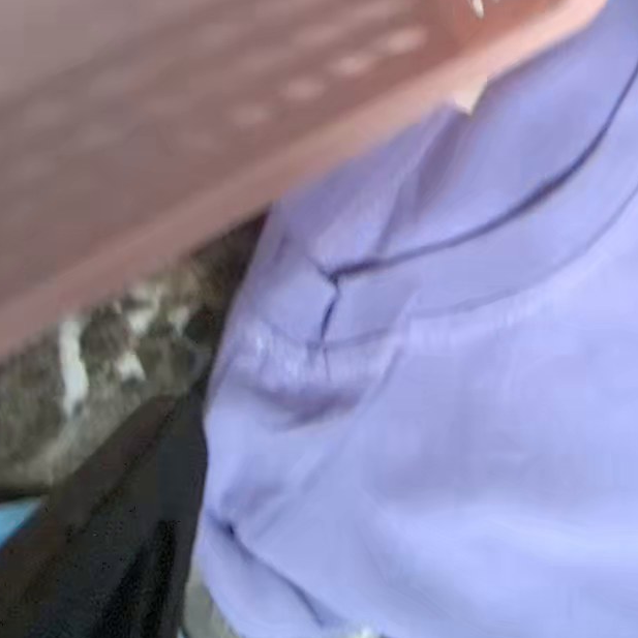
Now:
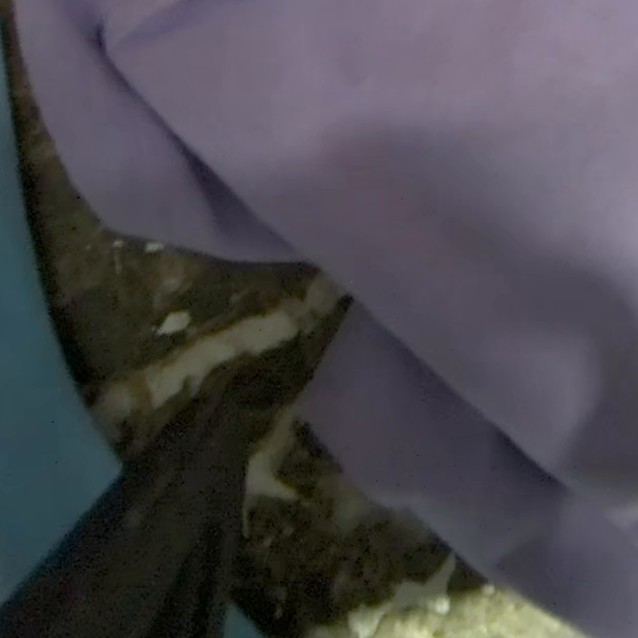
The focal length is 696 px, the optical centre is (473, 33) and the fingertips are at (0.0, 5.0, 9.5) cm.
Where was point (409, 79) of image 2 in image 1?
[407, 492]
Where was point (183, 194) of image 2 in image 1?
[295, 611]
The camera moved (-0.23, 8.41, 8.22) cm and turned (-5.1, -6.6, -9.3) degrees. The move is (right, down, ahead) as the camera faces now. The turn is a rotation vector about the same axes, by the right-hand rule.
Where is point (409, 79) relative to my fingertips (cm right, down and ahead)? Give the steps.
Match in image 1: (407, 492)
Lens distortion: small, but non-square pixels can throw off triangulation
Depth: about 10.7 cm
Right of the camera = (x - centre x) * depth / focal length = (409 - 473) * 10.7 / 696 = -1.0 cm
Down from the camera = (y - centre y) * depth / focal length = (79 - 33) * 10.7 / 696 = 0.7 cm
Offset = (right, down, depth) - fingertips = (-1.0, 0.7, 10.7) - (0.0, 5.0, 9.5) = (-1.0, -4.3, 1.2) cm
If I closed now, would that point be between the fingertips? no
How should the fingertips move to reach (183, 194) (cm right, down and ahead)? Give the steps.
Match in image 1: (295, 611)
Lens distortion: small, but non-square pixels can throw off triangulation
Depth: about 10.2 cm
Right of the camera: about -4.2 cm
Down from the camera: about 2.2 cm
Offset = (right, down, depth) - fingertips = (-4.2, 2.2, 10.2) - (0.0, 5.0, 9.5) = (-4.2, -2.8, 0.7) cm
If I closed now, would that point be between the fingertips? no
